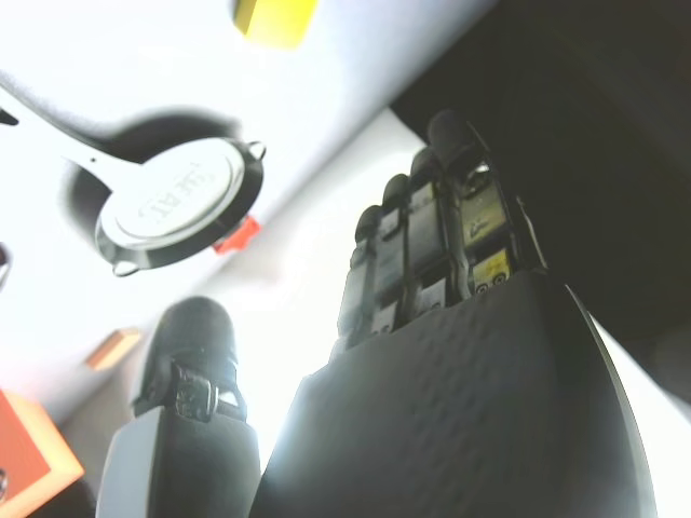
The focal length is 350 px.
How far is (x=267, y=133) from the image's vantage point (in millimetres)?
361

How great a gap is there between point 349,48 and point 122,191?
0.247 meters

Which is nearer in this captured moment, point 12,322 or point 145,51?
point 145,51

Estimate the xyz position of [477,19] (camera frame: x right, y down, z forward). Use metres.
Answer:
(0.162, -0.382, 0.527)

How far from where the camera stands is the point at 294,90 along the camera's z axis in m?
0.339

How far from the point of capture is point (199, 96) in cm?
26.4

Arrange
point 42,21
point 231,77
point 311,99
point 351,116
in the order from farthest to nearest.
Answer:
point 351,116
point 311,99
point 231,77
point 42,21

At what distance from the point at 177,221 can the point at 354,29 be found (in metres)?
0.256

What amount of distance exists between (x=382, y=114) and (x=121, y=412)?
596 mm

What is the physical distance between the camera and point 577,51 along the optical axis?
0.479 metres

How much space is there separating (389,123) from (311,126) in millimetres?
149

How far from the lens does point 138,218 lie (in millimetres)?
318

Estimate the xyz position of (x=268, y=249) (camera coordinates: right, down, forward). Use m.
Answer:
(-0.151, -0.038, 0.530)

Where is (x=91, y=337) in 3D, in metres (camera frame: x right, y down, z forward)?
(-0.323, 0.072, 0.409)

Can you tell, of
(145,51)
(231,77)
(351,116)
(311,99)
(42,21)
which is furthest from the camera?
(351,116)

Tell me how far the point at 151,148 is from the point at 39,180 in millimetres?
74

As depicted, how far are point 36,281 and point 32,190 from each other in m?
0.101

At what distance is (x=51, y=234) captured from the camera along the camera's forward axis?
0.859 feet

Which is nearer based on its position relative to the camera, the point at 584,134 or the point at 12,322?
the point at 12,322

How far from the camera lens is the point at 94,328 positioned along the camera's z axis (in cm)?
40.0

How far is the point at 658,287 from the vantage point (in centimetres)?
49.2

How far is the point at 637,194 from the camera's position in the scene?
47.5cm
